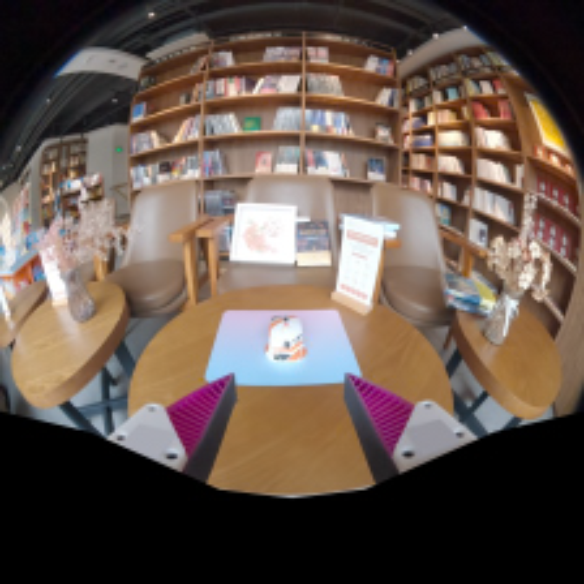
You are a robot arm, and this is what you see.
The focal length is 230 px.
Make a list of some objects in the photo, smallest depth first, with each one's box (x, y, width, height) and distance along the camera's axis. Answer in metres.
1. round wooden side table: [128, 287, 326, 208]; 0.260 m
2. pink and blue mousepad: [206, 310, 156, 76]; 0.444 m
3. white sign stand: [331, 216, 52, 99]; 0.495 m
4. book: [446, 271, 36, 34]; 0.569 m
5. brown leather chair: [104, 182, 105, 136]; 0.912 m
6. book: [297, 222, 34, 44]; 1.004 m
7. white framed picture: [229, 203, 68, 60]; 1.021 m
8. brown leather chair: [370, 182, 84, 146]; 1.036 m
9. brown leather chair: [219, 175, 120, 120]; 1.054 m
10. book: [242, 117, 19, 16]; 1.610 m
11. book: [256, 151, 15, 21]; 1.830 m

